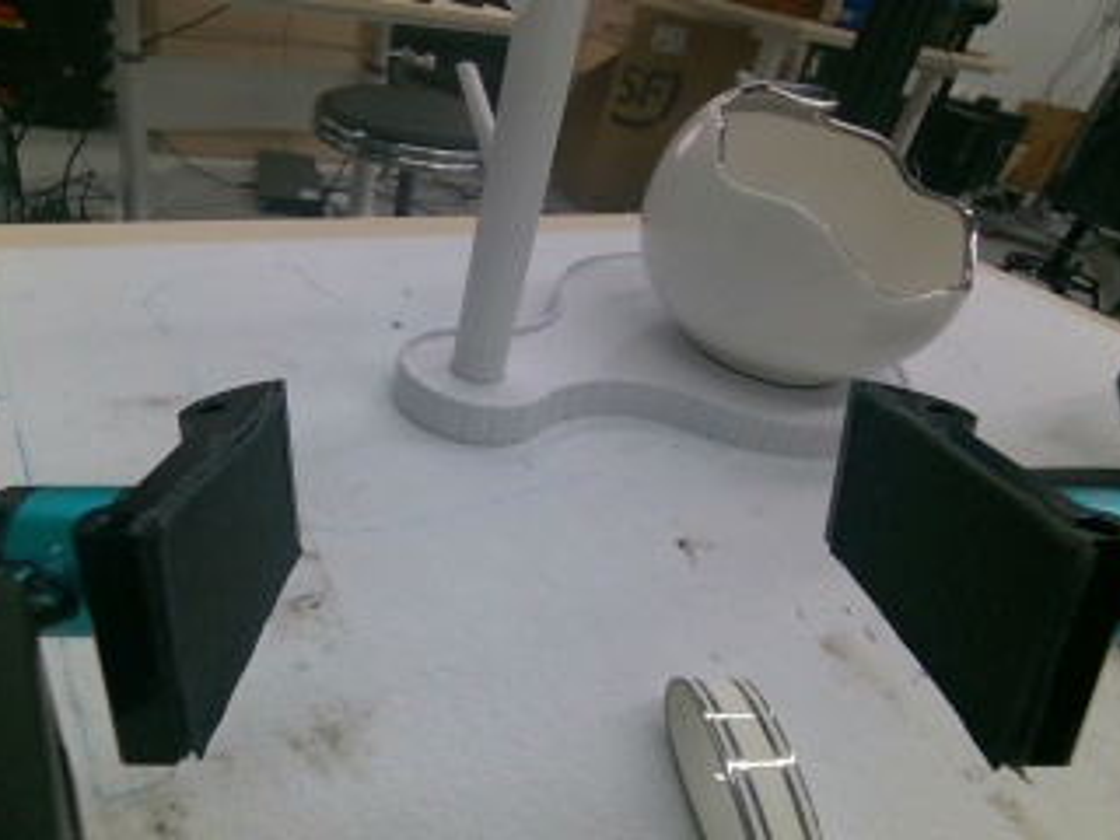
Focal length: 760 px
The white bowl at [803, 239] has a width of 12.5cm.
